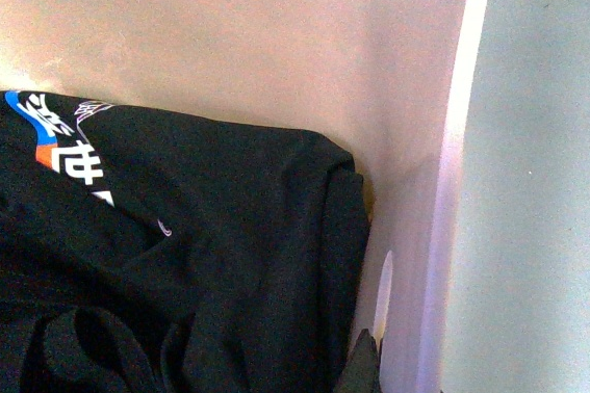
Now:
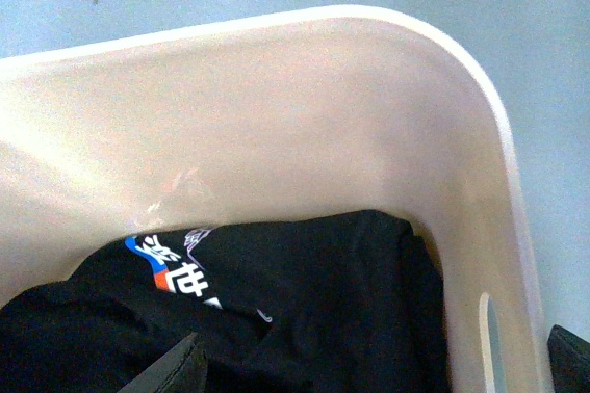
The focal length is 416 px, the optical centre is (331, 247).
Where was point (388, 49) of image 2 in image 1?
out of view
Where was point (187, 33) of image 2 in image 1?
out of view
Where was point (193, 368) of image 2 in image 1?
on the gripper
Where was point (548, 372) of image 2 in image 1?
on the gripper
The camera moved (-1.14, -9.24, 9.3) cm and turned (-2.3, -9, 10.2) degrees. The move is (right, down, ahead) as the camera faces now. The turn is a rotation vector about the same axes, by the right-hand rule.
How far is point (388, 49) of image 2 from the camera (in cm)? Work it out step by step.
Same point in image 1: out of view, so can't triangulate
Estimated depth ≈ 12.6 cm
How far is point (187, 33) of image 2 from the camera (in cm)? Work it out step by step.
Same point in image 1: out of view, so can't triangulate
Estimated depth ≈ 12.3 cm
